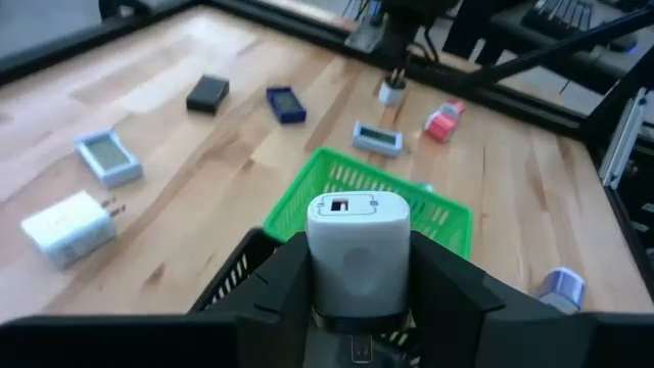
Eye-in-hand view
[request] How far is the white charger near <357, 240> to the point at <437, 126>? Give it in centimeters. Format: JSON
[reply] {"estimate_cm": 40.7}
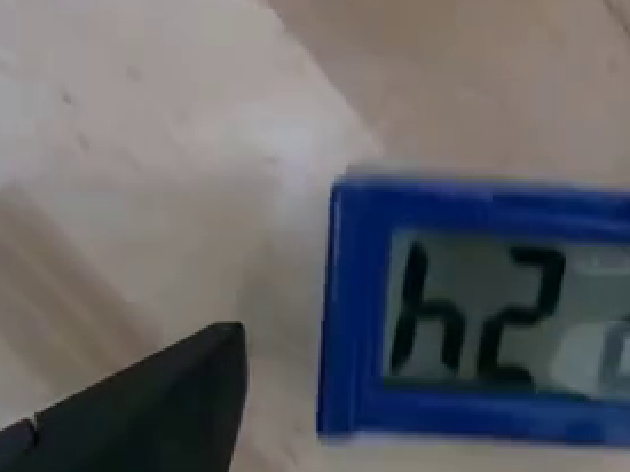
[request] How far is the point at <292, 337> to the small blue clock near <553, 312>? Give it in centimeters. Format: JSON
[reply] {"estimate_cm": 4.0}
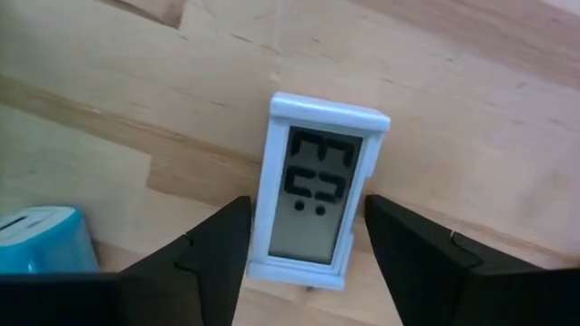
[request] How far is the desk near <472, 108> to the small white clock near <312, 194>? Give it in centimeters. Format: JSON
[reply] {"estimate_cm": 5.8}
